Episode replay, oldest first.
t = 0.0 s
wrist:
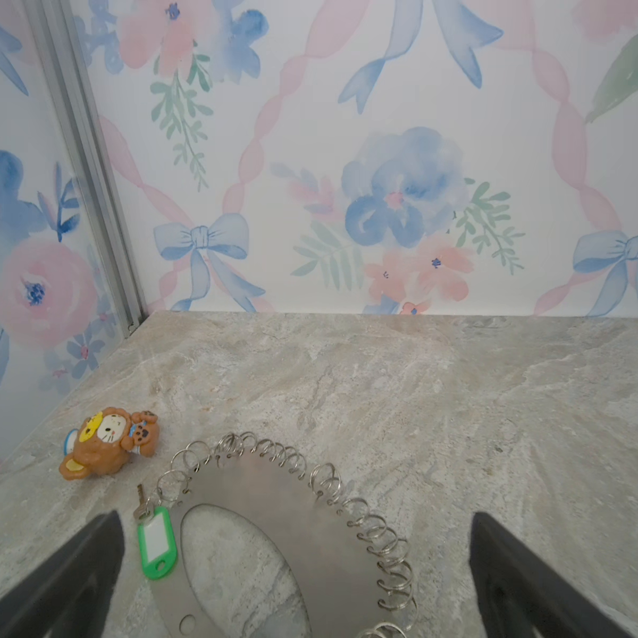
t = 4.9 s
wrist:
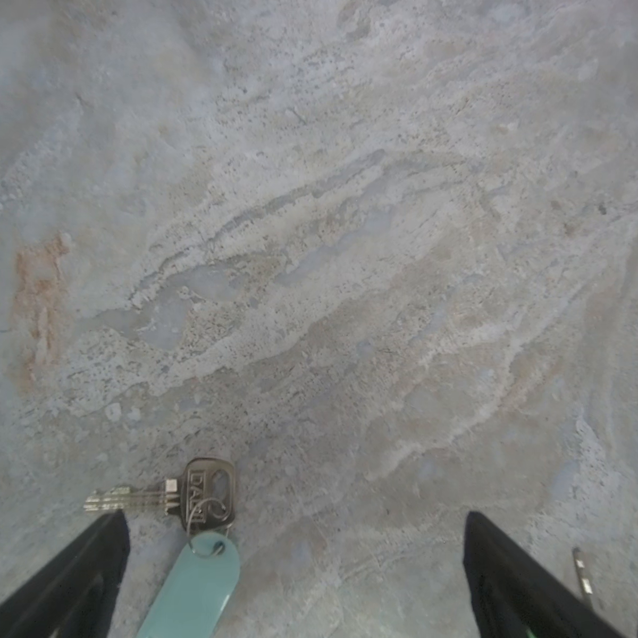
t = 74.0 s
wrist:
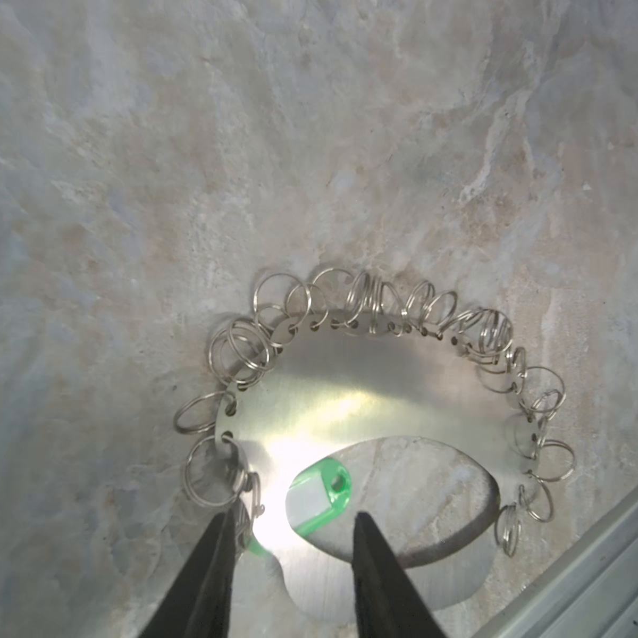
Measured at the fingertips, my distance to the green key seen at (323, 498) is 2.3 inches.
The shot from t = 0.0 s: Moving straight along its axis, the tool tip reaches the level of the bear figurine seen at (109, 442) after 5.7 inches.
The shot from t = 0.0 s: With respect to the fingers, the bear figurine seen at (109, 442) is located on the left.
